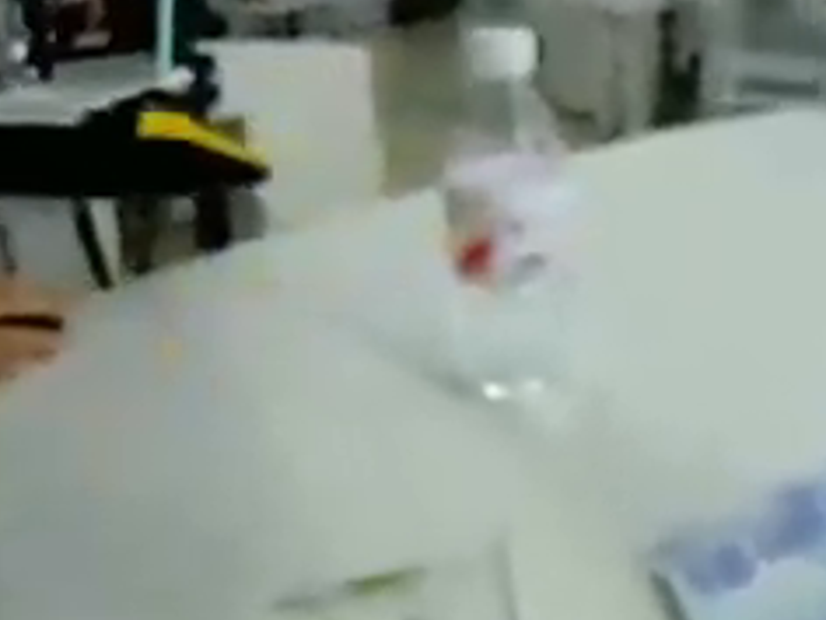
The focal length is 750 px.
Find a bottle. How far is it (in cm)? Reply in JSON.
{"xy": [509, 187], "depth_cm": 30.7}
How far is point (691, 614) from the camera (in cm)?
22.8
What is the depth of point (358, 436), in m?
0.36
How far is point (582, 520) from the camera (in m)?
0.29
